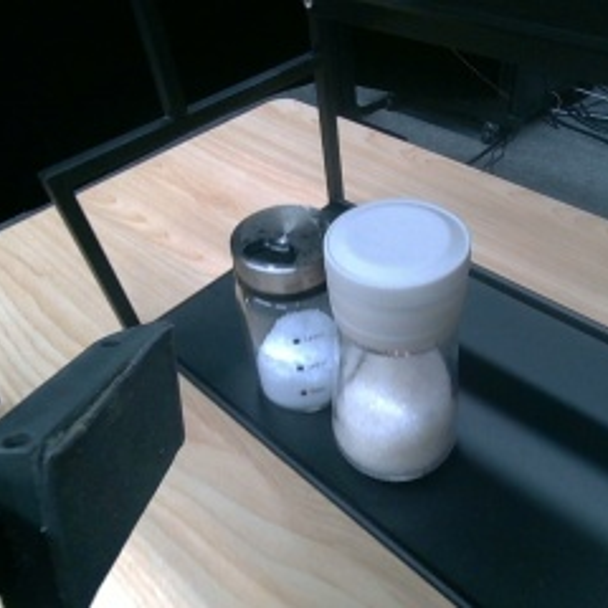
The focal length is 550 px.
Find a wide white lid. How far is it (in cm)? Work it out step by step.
Position in the image: (399, 241)
Edges: (397, 201), (397, 348)
Span in the image = 348 - 201 = 147 px
True span ≈ 6.0 cm
Distance = focal length × true span / span in the image = 550 × 6.0 / 147 = 22.4 cm
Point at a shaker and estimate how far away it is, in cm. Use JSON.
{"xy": [274, 241], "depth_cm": 26.5}
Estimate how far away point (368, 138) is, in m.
0.577
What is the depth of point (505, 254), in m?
0.433
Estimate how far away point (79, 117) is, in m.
0.825
